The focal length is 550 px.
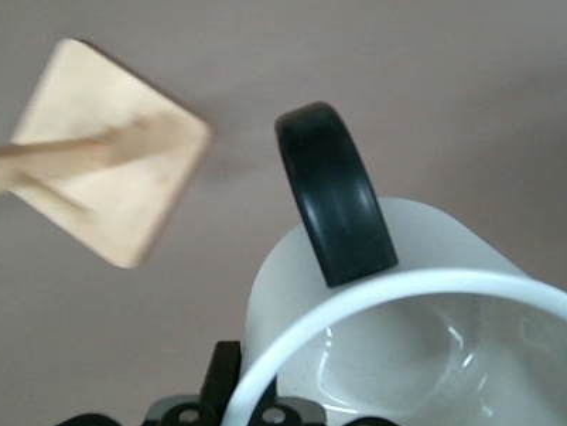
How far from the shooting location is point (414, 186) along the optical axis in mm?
460

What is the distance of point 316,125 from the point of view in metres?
0.112

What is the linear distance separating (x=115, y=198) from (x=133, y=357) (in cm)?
16.0

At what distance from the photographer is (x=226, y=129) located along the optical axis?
1.584 feet

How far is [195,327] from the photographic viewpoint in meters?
0.526

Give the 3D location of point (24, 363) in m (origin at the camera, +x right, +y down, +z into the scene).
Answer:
(-0.270, 0.156, 0.574)

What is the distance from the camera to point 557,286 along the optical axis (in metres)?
0.452

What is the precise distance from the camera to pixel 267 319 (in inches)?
5.13

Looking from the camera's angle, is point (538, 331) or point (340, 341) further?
point (340, 341)

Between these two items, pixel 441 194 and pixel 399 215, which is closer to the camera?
pixel 399 215

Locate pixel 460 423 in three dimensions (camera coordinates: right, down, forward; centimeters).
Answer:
(5.8, 6.9, 18.4)

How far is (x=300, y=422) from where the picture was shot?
11.9 cm

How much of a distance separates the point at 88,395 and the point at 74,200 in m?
0.204

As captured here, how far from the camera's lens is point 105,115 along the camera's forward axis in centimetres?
49.3

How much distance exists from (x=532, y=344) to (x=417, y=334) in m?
0.042

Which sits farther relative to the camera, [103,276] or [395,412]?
[103,276]

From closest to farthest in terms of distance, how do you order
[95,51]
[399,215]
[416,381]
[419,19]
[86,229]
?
[399,215] < [416,381] < [419,19] < [95,51] < [86,229]

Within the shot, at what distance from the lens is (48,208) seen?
526mm

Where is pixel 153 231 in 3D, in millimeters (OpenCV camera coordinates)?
(-120, 17, 507)

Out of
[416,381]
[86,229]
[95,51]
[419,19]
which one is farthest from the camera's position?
[86,229]

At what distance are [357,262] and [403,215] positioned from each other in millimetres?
39

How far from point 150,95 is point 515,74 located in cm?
30.6

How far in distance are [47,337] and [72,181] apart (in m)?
0.170
